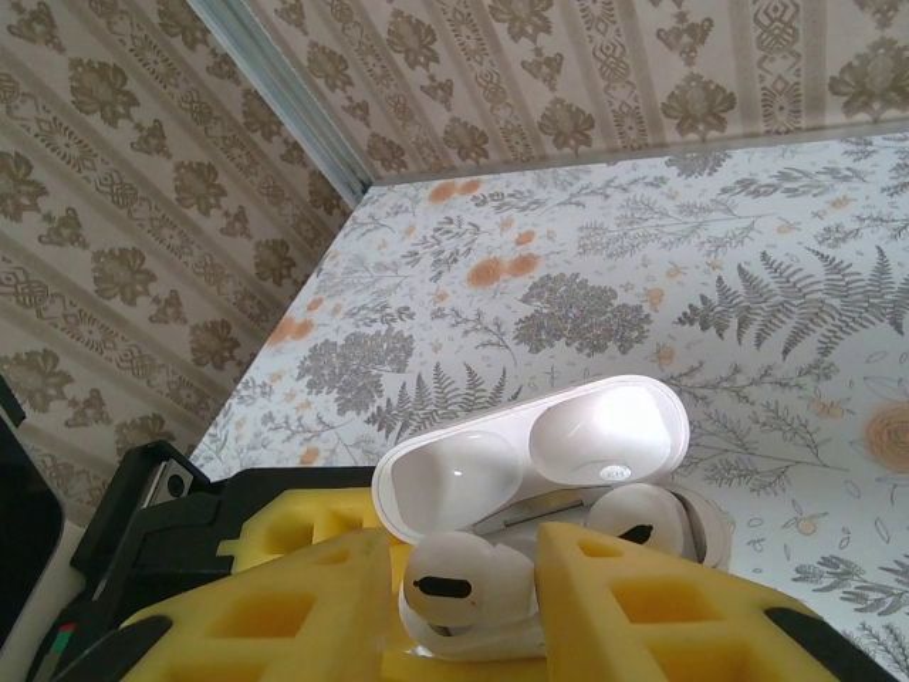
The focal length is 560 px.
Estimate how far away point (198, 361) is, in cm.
69.8
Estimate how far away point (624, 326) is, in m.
0.452
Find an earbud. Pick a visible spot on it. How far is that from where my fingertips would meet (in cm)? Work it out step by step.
Where the fingertips would meet: at (465, 551), depth: about 9.3 cm
Earbud: at (639, 512), depth: about 9.4 cm
Ahead = object depth - fingertip depth = 9.4 - 9.3 = 0.1 cm
Right of the fingertips: about 3.0 cm
Down from the fingertips: about -0.7 cm
Straight-line distance = sqrt(ahead^2 + right^2 + down^2) = sqrt(0.1^2 + 3.0^2 + (-0.7)^2) = 3.1 cm
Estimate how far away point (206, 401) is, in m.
0.713
